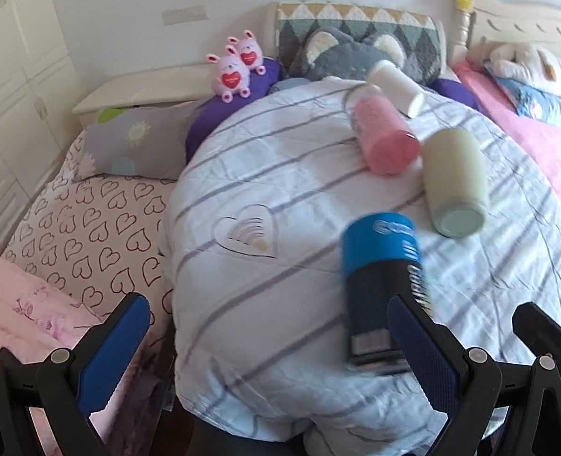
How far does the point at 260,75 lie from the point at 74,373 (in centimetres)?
97.8

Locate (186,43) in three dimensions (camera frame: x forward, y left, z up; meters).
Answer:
(1.203, 0.478, 0.953)

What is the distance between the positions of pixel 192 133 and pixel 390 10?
0.95 m

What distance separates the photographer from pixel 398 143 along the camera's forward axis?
0.940 feet

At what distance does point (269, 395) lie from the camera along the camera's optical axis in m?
0.21

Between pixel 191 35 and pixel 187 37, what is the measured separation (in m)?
0.03

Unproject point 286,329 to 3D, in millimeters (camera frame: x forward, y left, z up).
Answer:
(218, -5, -80)

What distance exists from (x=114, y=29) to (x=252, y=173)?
1617 mm

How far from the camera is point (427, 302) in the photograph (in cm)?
16.7

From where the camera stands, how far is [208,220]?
0.29 meters

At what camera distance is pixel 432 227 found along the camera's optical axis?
0.27 meters

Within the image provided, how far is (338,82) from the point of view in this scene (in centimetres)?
49.1

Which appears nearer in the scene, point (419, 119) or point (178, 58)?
point (419, 119)

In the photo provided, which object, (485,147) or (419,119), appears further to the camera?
(419,119)

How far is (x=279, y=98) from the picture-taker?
1.497ft

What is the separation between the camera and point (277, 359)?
20.6cm

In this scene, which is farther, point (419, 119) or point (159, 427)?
point (159, 427)

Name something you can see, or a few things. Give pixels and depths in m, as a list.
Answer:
- heart-patterned bed (87, 228): 0.862 m
- round table (273, 185): 0.316 m
